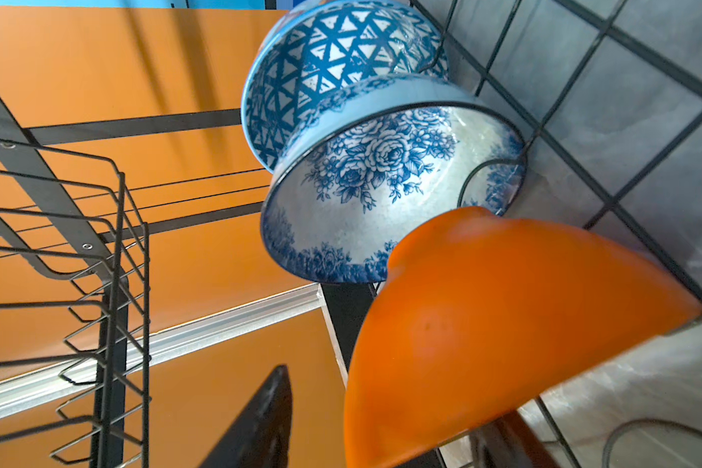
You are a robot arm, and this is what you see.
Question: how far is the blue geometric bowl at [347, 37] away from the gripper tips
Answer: 17.6 centimetres

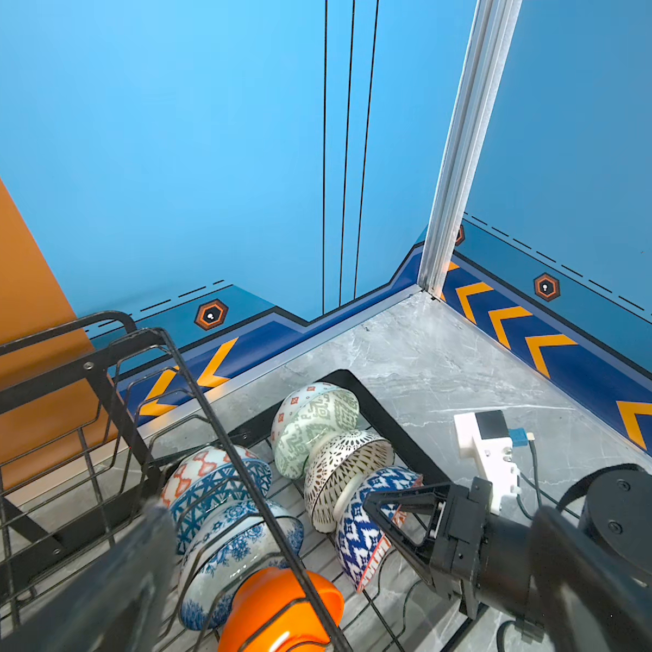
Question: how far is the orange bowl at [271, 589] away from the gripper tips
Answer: 25.7 centimetres

